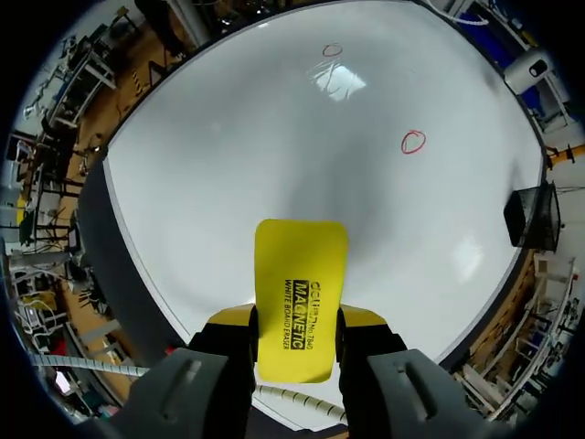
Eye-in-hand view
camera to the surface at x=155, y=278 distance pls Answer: About 18.2 cm
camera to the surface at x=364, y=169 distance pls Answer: About 17.3 cm
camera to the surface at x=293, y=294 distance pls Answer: About 9.8 cm
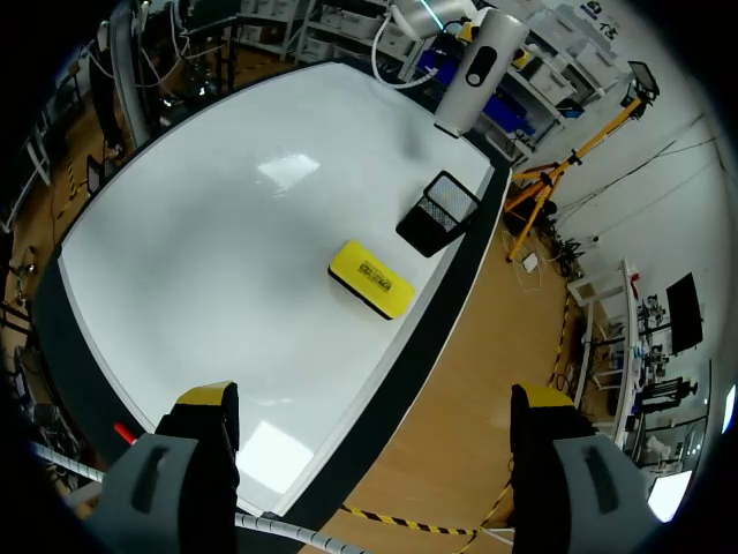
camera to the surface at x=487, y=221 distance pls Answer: About 47.2 cm
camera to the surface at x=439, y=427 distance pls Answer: About 109.0 cm
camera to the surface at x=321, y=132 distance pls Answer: About 39.1 cm
